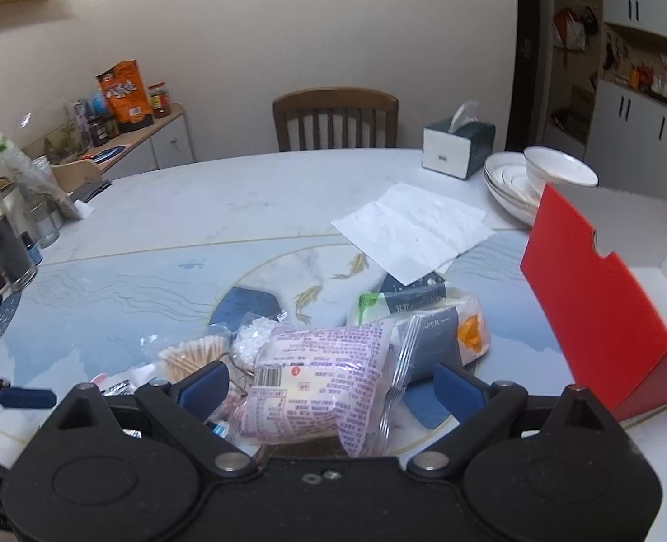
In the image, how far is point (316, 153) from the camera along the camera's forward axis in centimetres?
62.7

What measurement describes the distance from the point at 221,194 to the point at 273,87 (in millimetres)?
806

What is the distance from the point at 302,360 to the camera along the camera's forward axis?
0.120 m

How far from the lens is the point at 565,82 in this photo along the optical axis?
6.514 ft

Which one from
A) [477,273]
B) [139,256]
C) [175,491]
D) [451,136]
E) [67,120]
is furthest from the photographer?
[67,120]

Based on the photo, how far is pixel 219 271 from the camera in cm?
36.5

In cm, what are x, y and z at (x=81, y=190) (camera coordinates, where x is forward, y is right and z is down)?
(61.4, -59.3, -19.7)

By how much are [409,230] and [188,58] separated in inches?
44.95

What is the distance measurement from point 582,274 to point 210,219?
1.496ft

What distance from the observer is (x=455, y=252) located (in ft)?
1.199

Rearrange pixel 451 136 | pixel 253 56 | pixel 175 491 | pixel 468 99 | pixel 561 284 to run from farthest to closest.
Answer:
pixel 468 99, pixel 253 56, pixel 451 136, pixel 561 284, pixel 175 491

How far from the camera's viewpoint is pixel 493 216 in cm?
42.9

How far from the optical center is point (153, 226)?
45.9cm

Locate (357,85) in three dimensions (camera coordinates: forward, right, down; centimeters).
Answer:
(110.5, 8.6, -68.5)

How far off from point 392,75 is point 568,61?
2165 millimetres

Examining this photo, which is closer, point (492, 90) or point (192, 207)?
point (192, 207)

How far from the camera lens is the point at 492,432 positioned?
64mm

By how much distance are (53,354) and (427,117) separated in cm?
132.9

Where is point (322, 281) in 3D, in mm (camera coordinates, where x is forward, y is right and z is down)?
(344, -11, 11)

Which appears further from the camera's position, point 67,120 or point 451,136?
point 67,120

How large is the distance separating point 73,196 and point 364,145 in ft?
3.246

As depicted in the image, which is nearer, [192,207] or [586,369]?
[586,369]

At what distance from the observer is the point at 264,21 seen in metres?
0.931
